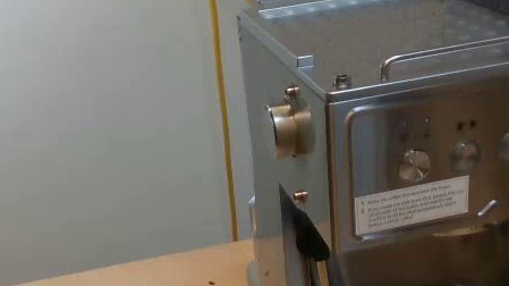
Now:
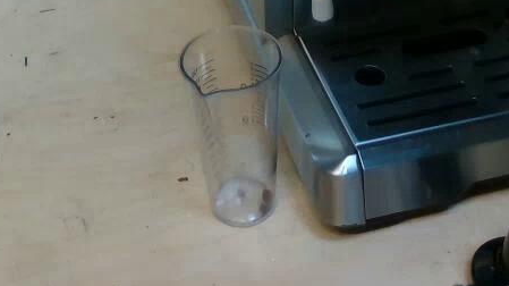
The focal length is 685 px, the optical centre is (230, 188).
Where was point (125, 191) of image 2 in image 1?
out of view
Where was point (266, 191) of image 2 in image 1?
out of view
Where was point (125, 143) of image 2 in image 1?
out of view
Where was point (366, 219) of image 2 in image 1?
out of view
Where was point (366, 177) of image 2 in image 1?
out of view
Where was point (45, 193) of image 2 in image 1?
out of view
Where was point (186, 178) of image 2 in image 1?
out of view
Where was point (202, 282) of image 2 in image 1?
out of view
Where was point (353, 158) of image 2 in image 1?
out of view
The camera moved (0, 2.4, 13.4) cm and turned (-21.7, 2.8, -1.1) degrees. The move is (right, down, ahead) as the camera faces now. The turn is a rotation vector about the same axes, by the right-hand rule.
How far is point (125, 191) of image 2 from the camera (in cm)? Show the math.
In image 1: out of view, so can't triangulate
Depth by eye ≈ 44.3 cm
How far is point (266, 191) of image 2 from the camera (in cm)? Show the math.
In image 1: out of view, so can't triangulate
Depth by eye ≈ 40.4 cm
